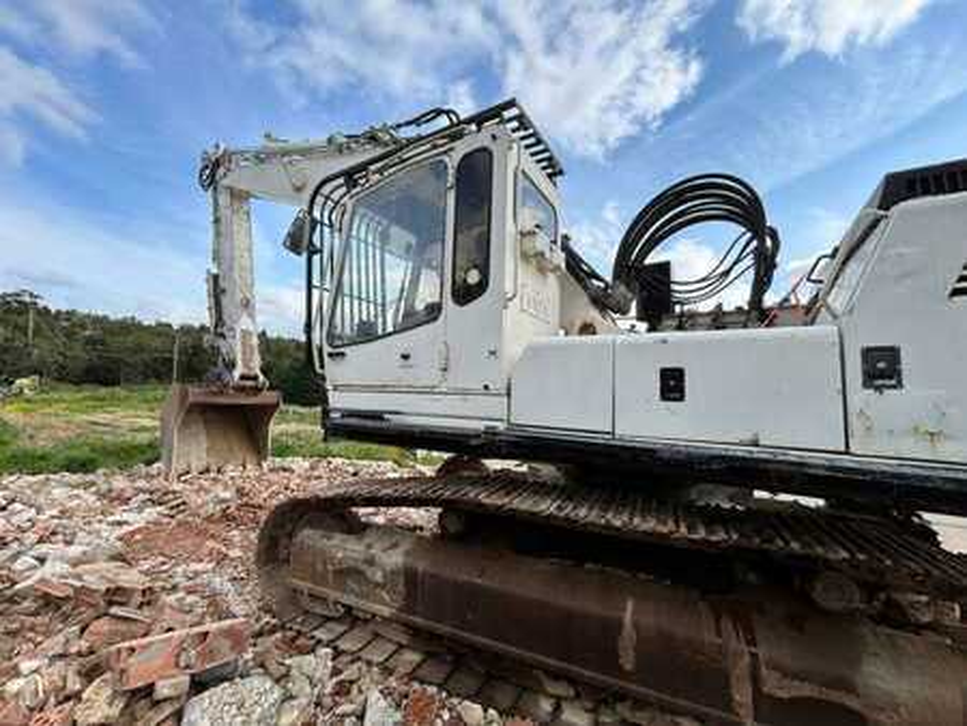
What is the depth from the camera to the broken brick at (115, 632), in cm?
258.4
